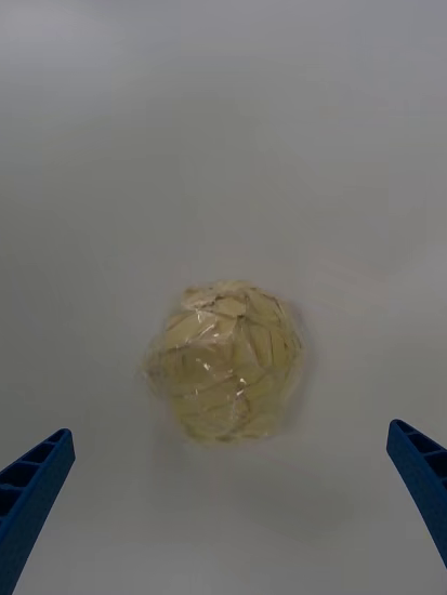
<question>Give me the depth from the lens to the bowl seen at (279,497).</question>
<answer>There isn't a bowl in this view.</answer>
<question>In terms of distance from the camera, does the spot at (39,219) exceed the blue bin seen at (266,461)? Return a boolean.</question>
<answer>This photo doesn't show any blue bin.</answer>
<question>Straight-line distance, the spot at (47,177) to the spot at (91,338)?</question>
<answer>9.0 centimetres</answer>
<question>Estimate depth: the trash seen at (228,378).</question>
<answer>14.8 centimetres</answer>
